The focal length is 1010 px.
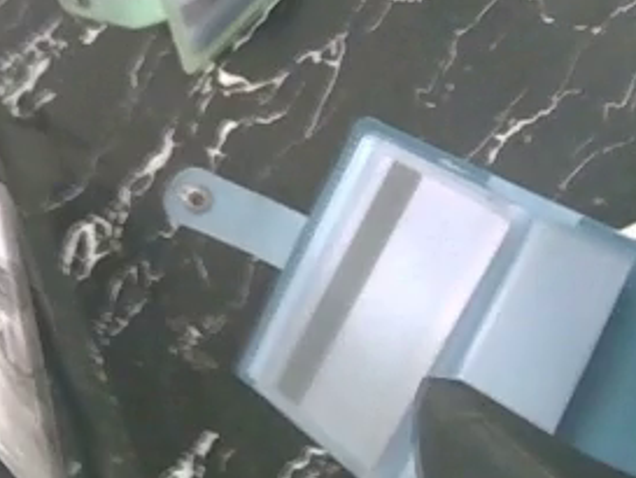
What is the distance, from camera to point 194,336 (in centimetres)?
40.3

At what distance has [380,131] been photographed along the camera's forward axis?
0.35 metres

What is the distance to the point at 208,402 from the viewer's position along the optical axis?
0.39m

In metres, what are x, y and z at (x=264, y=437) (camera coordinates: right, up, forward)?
(-0.020, -0.072, 0.365)

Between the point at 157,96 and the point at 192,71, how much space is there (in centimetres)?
2.8

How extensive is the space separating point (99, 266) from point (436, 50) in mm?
193

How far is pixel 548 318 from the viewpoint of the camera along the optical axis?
0.28 metres

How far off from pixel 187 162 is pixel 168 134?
0.071ft

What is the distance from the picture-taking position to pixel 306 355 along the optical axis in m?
0.34

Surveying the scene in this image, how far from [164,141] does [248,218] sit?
9.4 centimetres

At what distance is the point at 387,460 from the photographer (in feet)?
1.01

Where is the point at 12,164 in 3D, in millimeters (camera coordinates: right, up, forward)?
(-168, 41, 539)

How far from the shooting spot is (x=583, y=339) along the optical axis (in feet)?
0.84

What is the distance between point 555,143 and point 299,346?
0.341 ft

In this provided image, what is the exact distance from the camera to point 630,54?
304mm

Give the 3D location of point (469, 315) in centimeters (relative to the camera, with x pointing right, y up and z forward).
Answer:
(4.2, -2.2, 29.9)

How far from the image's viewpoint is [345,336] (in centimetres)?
32.9
